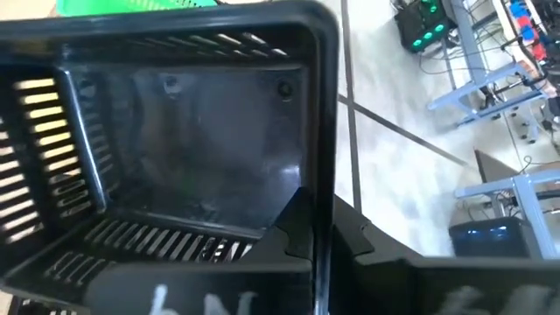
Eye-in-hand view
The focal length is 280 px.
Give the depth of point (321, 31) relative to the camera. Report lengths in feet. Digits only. 0.2
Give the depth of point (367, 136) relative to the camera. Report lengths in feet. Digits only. 7.0
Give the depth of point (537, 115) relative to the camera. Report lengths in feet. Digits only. 14.6
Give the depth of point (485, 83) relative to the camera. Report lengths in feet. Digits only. 7.9
